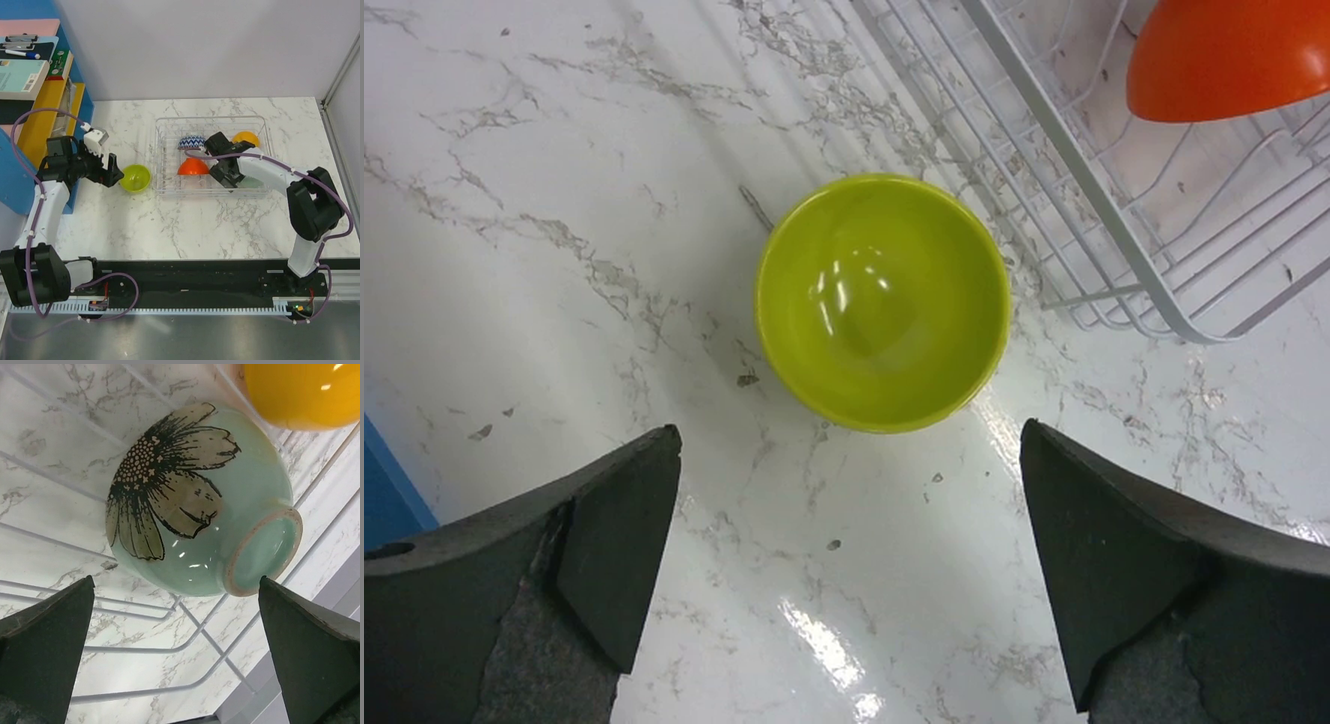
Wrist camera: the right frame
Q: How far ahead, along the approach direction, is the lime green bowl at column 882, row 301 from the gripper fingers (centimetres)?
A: ~13.1 centimetres
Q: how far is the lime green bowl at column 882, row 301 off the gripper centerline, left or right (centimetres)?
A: right by 1.5 centimetres
